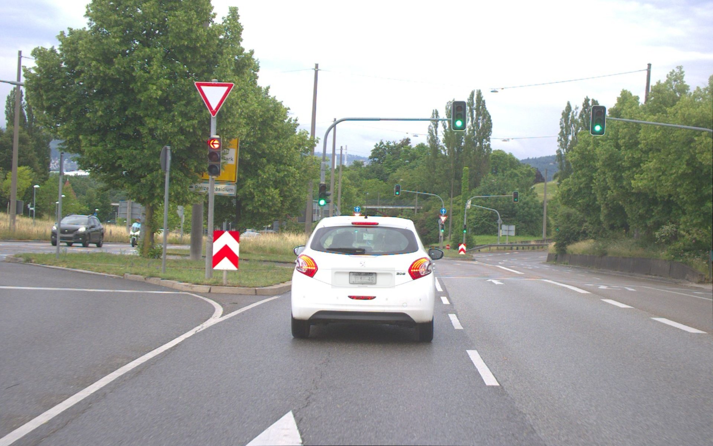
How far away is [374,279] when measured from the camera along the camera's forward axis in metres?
13.8

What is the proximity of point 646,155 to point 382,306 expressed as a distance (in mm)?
49764

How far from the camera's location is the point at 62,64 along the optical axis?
3804 cm

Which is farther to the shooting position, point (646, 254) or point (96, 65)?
point (646, 254)

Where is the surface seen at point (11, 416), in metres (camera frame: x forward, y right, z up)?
(9.22, -2.48, -1.42)

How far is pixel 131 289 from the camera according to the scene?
79.4 feet

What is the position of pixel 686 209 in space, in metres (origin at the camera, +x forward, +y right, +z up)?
(62.17, 16.25, 0.45)

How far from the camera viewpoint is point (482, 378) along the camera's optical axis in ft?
38.8

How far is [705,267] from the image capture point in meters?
53.4

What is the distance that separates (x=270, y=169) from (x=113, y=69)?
61.6 ft

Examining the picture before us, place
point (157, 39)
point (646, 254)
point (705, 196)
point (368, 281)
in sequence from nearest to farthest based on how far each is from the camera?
1. point (368, 281)
2. point (157, 39)
3. point (705, 196)
4. point (646, 254)

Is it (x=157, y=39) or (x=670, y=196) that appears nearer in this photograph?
(x=157, y=39)

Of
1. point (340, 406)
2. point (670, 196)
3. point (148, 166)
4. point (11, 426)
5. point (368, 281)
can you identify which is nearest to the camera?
point (11, 426)

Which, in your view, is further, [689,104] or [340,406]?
[689,104]

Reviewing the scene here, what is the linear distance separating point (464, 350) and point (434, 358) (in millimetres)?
908

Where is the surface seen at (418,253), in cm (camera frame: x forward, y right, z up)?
(1400, 71, -38)

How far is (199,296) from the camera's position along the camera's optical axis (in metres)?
22.9

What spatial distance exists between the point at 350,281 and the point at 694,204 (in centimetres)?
5098

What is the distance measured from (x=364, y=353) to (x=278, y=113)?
41.6m

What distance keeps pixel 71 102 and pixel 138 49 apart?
2799mm

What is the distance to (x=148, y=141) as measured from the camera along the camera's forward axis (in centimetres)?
3844

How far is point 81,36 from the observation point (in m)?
38.8

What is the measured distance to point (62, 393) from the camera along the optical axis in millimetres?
10236
